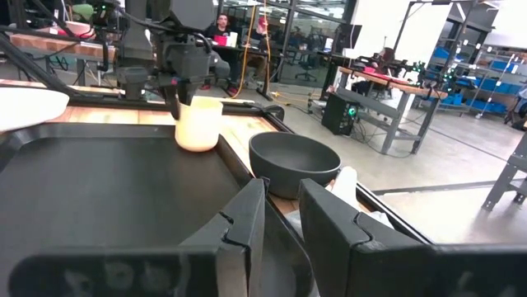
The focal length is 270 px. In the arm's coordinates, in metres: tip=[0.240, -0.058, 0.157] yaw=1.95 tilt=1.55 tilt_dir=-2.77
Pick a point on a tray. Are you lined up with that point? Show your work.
Tray: pixel (104, 188)
Going straight down, the gripper lands: below the image
Gap right in the image ≈ -0.208 m
Gap up in the image ≈ 0.231 m
Image right, in the arm's axes = (cos(yaw), sin(yaw)) = (cos(1.95), sin(1.95)) = (-0.370, 0.929)
Image up, in the arm's axes = (-sin(yaw), cos(yaw)) = (-0.929, -0.370)
Move = gap right * image right + gap up * image up = -0.208 * (-0.370, 0.929) + 0.231 * (-0.929, -0.370) = (-0.138, -0.279) m
Target = tip + move = (0.240, -0.058) + (-0.138, -0.279) = (0.102, -0.337) m
Distance to move = sqrt((-0.138)^2 + (-0.279)^2) = 0.311 m
Lined up (within 0.02 m)? 0.311 >= 0.02, so no
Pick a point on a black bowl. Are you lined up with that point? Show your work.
Black bowl: pixel (290, 157)
Going straight down, the gripper lands: below the image
Gap right in the image ≈ 0.065 m
Gap up in the image ≈ 0.362 m
Image right, in the arm's axes = (cos(yaw), sin(yaw)) = (cos(1.95), sin(1.95)) = (-0.370, 0.929)
Image up, in the arm's axes = (-sin(yaw), cos(yaw)) = (-0.929, -0.370)
Move = gap right * image right + gap up * image up = 0.065 * (-0.370, 0.929) + 0.362 * (-0.929, -0.370) = (-0.360, -0.074) m
Target = tip + move = (0.240, -0.058) + (-0.360, -0.074) = (-0.120, -0.132) m
Distance to move = sqrt((-0.360)^2 + (-0.074)^2) = 0.368 m
Lined up (within 0.02 m)? 0.368 >= 0.02, so no
